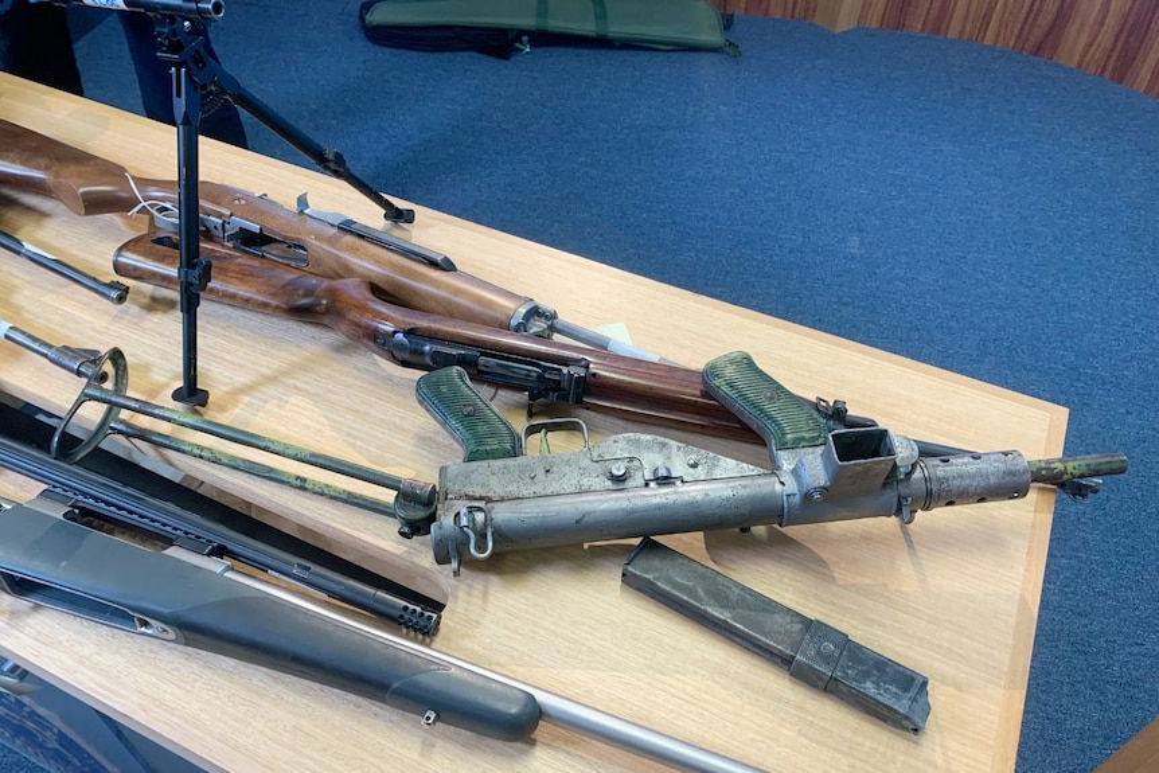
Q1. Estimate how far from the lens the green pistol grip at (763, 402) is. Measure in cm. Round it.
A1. 89 centimeters.

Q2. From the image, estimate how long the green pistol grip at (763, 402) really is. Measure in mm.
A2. 108 millimeters.

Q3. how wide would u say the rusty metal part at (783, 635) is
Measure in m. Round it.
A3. 0.04 meters.

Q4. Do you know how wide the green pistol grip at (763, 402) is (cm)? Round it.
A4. 4 centimeters.

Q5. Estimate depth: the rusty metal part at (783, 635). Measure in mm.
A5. 828 millimeters.

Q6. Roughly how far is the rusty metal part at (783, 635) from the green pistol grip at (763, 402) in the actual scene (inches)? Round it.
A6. 7 inches.

